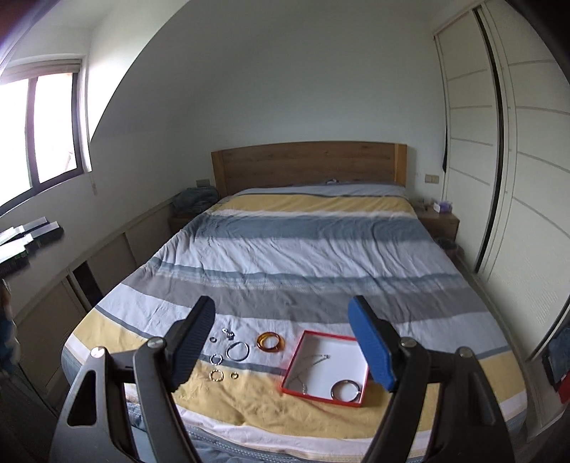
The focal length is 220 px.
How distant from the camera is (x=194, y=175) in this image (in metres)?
2.188

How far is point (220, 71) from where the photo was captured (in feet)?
5.383

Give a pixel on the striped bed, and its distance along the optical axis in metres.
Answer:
[320, 250], 1.089 metres

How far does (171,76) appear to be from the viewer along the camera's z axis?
155.2 cm

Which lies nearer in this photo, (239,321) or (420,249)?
(239,321)

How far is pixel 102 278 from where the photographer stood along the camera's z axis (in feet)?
4.106

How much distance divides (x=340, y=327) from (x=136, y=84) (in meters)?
2.265

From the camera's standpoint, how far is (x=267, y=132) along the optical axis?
1.870 metres

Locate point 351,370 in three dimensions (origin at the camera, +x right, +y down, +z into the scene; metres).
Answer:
(0.191, 0.359, 0.504)

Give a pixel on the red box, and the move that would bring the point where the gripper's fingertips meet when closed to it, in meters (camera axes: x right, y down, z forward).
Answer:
(326, 367), offset (0.123, 0.318, 0.397)

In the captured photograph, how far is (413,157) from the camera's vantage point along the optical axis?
169.9 centimetres

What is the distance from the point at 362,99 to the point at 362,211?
3.503 ft

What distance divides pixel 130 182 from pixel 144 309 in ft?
4.251

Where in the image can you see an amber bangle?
[270,341]

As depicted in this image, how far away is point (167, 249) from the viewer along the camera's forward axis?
1.172 m

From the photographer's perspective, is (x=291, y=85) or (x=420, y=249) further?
(x=291, y=85)

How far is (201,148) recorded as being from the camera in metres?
2.041

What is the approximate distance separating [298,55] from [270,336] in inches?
85.38

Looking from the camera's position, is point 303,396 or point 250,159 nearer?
point 303,396

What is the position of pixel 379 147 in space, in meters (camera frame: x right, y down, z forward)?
(0.862, -0.821, 1.689)
